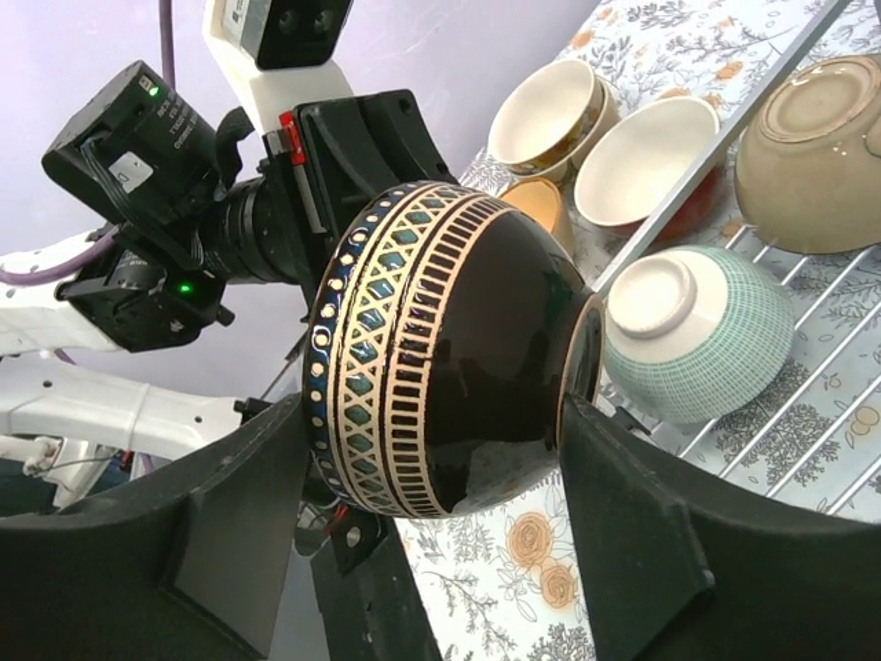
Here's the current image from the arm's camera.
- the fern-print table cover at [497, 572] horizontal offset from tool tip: 4.4 cm right.
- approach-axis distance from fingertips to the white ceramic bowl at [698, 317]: 10.8 cm.
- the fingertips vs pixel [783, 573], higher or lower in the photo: Higher.
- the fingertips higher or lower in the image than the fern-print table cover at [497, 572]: Higher.
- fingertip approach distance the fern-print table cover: 4.6 cm.
